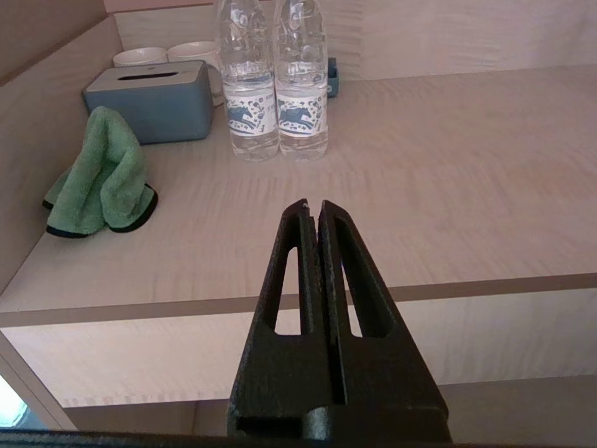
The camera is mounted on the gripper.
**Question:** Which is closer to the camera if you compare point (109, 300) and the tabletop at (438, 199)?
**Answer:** point (109, 300)

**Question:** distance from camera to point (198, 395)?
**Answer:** around 0.424m

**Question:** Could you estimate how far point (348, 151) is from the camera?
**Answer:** around 0.552m

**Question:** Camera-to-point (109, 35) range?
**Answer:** around 0.642m

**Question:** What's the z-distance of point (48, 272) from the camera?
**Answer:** around 0.388m

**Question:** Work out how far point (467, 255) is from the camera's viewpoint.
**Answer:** around 0.387m

